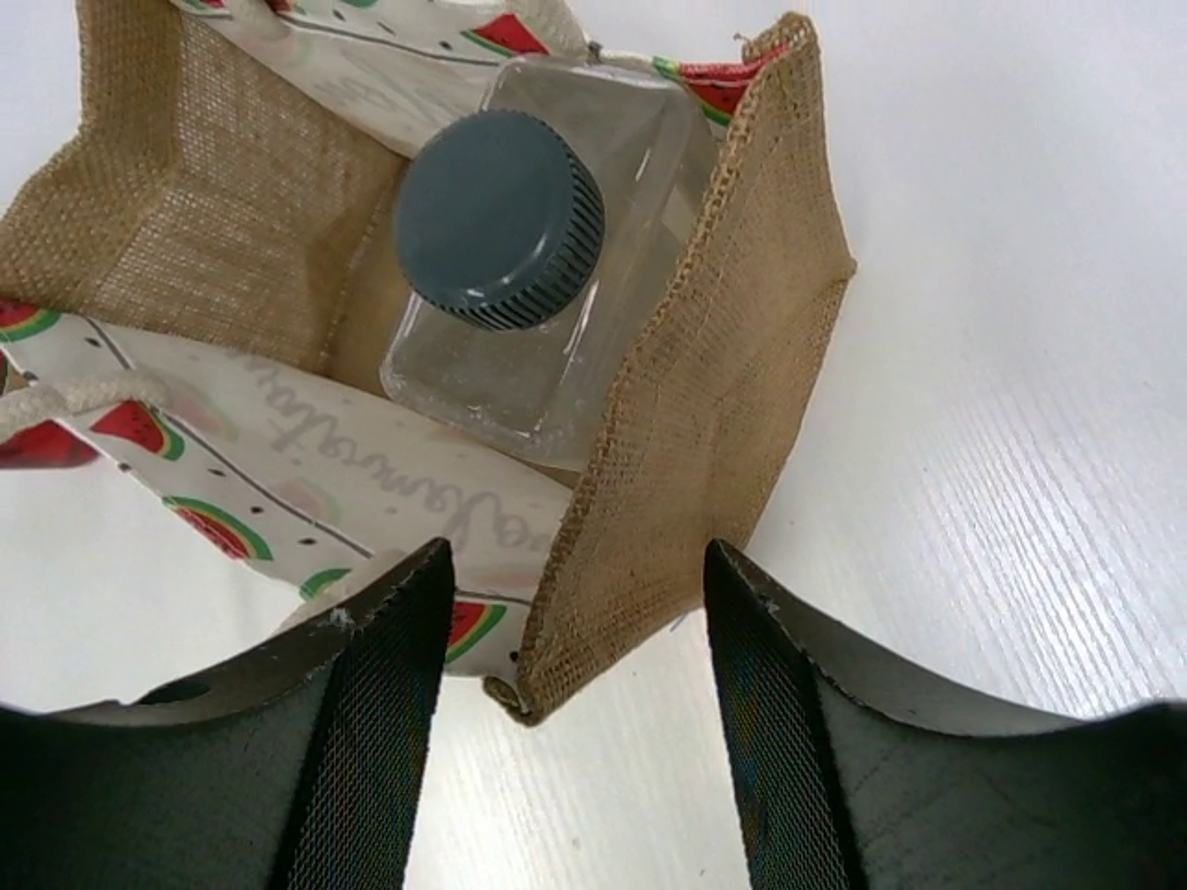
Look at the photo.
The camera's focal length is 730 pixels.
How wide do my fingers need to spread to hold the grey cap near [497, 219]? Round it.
3 centimetres
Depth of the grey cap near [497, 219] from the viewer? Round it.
11 centimetres
